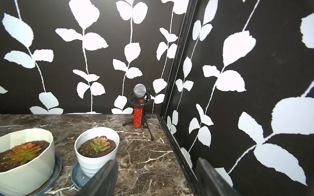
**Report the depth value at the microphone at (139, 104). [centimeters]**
45.5 cm.

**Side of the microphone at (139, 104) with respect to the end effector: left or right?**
Left.

